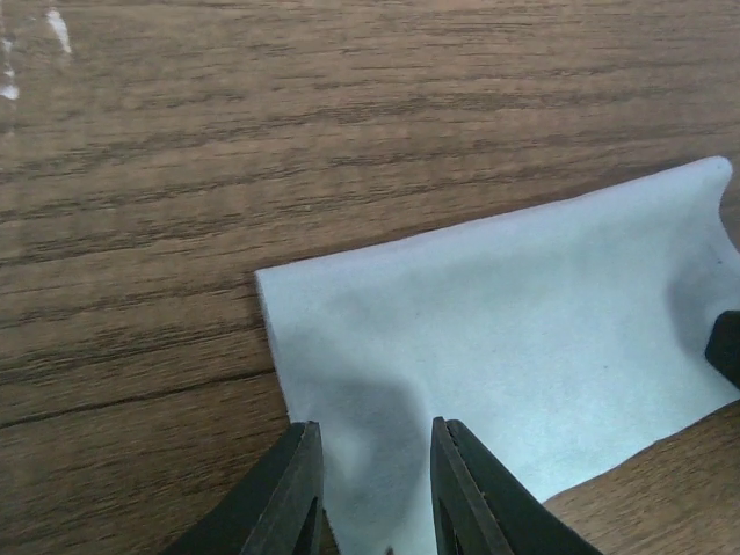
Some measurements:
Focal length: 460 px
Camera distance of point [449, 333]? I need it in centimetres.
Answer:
Somewhere near 11 centimetres.
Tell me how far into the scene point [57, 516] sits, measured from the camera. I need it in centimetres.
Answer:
I'd say 8 centimetres.
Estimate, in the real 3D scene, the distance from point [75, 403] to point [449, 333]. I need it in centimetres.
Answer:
The distance is about 8 centimetres.
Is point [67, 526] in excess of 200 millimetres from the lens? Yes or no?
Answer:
no
